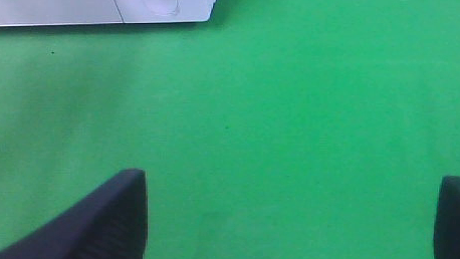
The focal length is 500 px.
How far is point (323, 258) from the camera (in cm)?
36.8
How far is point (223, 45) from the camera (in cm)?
52.9
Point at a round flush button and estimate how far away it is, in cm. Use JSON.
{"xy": [160, 0], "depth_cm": 50.6}
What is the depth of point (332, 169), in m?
0.419
